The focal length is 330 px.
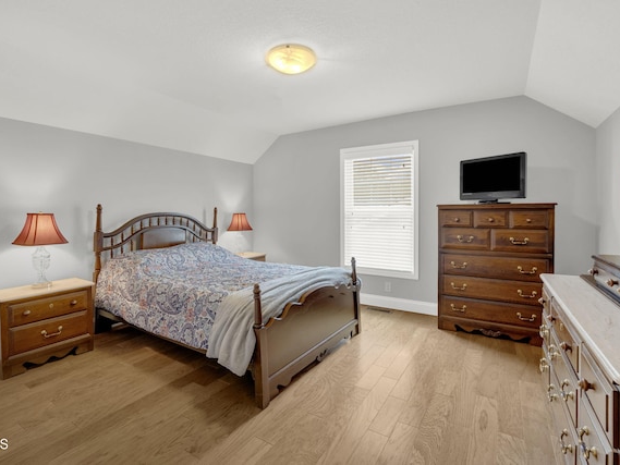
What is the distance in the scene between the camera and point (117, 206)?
3.81 metres

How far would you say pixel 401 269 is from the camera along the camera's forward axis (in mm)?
4412

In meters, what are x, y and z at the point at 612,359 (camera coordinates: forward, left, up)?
(0.96, -0.86, -0.36)

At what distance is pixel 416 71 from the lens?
118 inches

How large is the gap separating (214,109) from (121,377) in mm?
3028

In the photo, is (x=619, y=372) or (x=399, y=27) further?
(x=399, y=27)

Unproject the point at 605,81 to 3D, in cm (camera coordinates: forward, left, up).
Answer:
(244, -211, 108)

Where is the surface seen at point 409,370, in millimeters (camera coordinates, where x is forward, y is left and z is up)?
(2790, -824, -1156)

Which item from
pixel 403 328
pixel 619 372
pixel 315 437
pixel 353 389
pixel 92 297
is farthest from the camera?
pixel 403 328

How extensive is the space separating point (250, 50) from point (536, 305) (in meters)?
3.42

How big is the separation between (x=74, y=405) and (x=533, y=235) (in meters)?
4.04

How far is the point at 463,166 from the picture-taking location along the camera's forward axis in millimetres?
3598

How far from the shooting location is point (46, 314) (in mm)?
2783

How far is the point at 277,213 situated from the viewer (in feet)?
17.9

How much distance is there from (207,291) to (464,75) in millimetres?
3015

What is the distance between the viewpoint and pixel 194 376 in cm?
268

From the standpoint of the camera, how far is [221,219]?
203 inches

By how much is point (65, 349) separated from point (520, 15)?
14.4 feet

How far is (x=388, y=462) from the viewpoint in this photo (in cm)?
178

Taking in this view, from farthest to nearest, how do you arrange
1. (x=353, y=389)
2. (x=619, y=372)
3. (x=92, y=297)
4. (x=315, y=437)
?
(x=92, y=297) > (x=353, y=389) > (x=315, y=437) > (x=619, y=372)

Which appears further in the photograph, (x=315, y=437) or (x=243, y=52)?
(x=243, y=52)

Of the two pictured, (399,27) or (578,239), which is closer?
(399,27)

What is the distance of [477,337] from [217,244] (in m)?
3.62
